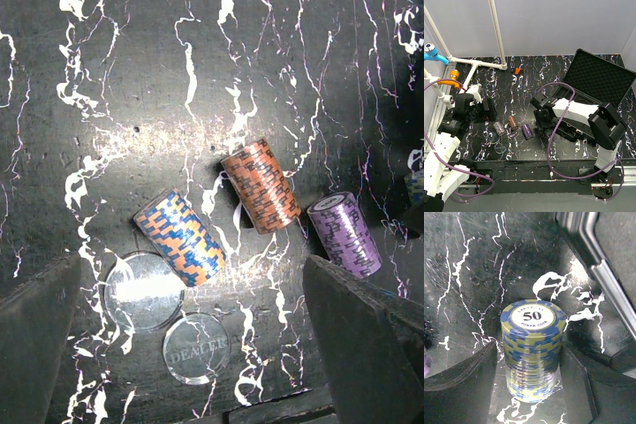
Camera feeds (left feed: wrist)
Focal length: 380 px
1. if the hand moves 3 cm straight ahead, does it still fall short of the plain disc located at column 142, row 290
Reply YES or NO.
YES
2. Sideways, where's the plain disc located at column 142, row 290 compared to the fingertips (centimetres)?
Taken left-right from the claw, the plain disc located at column 142, row 290 is located 4.1 cm left.
